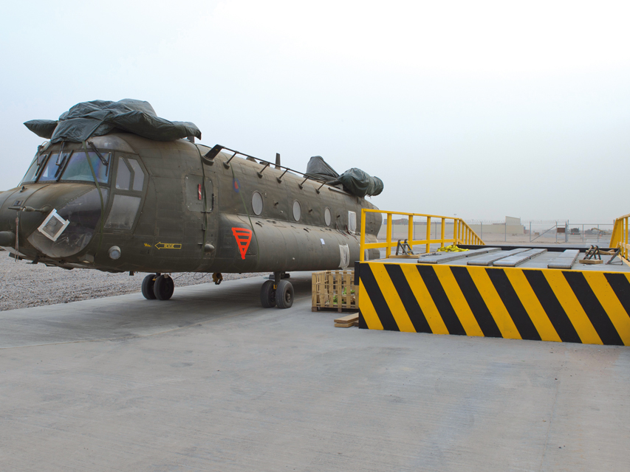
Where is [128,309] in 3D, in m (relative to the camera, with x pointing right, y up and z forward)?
(-3.94, -1.55, 9.84)

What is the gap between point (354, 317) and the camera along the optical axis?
317 inches

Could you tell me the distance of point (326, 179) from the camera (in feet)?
50.8

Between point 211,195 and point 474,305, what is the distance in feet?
17.3

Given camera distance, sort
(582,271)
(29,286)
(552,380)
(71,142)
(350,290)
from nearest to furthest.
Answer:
(552,380) → (582,271) → (71,142) → (350,290) → (29,286)

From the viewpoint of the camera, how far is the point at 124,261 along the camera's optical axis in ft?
25.9

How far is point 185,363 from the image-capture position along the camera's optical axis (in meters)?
5.73

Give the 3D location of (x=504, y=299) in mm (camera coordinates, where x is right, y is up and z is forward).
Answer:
(2747, -929, 6887)

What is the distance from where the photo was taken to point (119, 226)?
770 cm

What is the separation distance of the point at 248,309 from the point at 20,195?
4.81 metres

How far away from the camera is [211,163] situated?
9417 millimetres

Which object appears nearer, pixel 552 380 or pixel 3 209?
pixel 552 380

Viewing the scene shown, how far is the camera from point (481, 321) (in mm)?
6980

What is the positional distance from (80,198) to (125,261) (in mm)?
1278

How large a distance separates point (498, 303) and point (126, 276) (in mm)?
14950

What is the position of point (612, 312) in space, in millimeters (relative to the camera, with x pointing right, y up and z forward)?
(4004, -1029, 6402)

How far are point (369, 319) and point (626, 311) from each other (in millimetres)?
3522

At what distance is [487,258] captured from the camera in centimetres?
849

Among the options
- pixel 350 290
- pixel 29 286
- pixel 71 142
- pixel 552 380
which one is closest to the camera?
pixel 552 380

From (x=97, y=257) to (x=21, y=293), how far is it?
6.11 metres

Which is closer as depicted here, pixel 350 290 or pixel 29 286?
pixel 350 290

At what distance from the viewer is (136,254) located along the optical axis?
26.1ft

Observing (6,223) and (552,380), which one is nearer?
(552,380)
